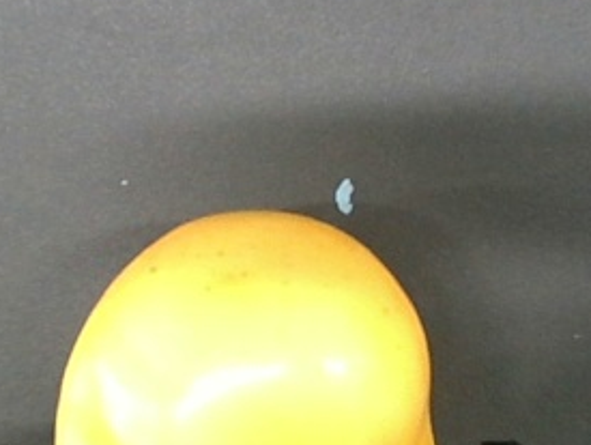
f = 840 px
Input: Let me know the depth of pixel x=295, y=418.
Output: 126mm, roughly.
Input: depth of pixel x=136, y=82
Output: 161mm or so.
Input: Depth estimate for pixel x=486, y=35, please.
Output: It's about 157mm away.
